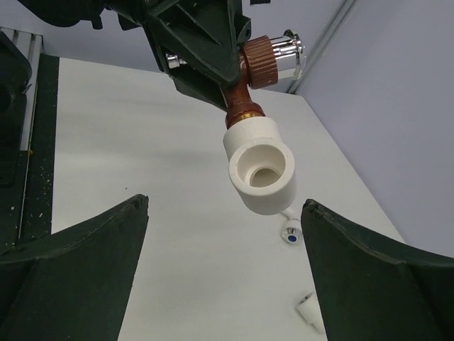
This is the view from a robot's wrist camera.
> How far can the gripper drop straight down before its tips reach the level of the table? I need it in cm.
approx. 27.1 cm
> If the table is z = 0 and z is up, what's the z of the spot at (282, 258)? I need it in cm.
approx. 0.0 cm
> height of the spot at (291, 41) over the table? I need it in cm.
approx. 32.2 cm
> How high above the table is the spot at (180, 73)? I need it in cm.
approx. 26.0 cm
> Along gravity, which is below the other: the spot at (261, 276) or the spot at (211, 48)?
the spot at (261, 276)
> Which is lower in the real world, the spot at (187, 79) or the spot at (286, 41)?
the spot at (187, 79)
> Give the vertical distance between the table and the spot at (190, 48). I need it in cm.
approx. 29.4 cm
